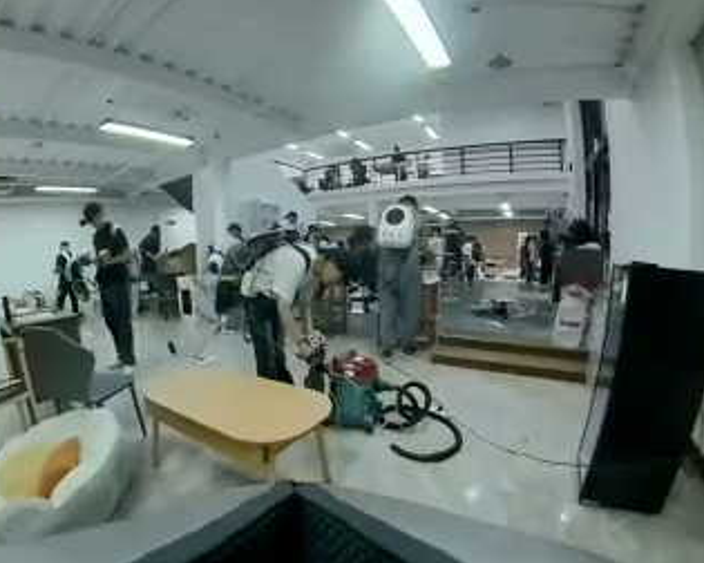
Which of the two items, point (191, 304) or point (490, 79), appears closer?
point (490, 79)

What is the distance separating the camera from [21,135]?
2.70m

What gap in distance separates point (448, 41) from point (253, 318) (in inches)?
111.54

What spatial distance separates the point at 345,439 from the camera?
1.89m

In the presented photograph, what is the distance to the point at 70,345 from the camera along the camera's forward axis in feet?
4.09

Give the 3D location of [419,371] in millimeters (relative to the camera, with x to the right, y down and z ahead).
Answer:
(634, 827, 3065)

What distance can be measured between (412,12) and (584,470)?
2.65m

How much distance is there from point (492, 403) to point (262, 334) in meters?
1.74

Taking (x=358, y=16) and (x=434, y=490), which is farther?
(x=358, y=16)

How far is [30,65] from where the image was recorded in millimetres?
1881

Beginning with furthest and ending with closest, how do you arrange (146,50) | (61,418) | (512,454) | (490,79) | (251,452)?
(490,79) > (146,50) > (512,454) > (61,418) > (251,452)

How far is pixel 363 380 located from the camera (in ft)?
6.50

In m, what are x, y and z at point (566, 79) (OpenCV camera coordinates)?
(2.187, -2.046, 2.967)

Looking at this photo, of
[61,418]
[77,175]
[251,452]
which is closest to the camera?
[251,452]

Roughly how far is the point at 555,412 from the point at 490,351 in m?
1.15

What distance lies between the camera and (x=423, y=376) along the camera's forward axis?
115.43 inches

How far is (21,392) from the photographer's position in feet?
4.44

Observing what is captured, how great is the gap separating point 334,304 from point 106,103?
3.67m

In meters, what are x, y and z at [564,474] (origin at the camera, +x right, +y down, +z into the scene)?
(1.137, 0.961, 1.477)

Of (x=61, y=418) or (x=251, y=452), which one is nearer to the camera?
(x=251, y=452)

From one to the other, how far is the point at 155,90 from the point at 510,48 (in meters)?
3.44

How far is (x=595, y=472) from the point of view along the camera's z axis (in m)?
1.22

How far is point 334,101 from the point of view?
390.0 cm
